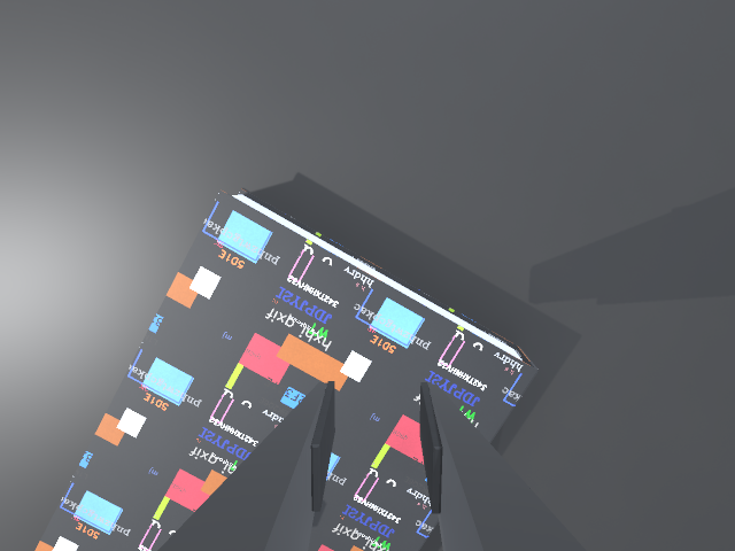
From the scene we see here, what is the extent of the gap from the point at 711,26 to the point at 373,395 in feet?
0.66

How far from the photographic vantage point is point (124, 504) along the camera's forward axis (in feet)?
0.76

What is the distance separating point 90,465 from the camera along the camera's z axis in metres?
0.23

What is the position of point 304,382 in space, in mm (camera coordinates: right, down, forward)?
(-25, 43, 219)

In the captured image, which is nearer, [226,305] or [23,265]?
[226,305]

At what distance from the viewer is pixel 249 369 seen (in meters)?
0.22

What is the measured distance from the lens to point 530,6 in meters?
0.22

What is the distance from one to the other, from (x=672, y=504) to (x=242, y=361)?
0.681ft

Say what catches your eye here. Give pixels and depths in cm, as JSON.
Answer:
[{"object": "book", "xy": [257, 363], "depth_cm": 21.8}]

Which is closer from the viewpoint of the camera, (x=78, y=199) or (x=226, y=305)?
(x=226, y=305)

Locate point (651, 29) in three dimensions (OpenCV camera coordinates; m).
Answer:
(0.114, -0.099, 0.222)

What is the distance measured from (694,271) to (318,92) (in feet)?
0.58

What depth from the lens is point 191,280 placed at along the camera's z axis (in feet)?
0.70

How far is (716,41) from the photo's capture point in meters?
0.22

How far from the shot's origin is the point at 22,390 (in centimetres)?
25.7

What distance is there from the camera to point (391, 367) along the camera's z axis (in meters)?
0.22

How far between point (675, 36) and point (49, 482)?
341 millimetres
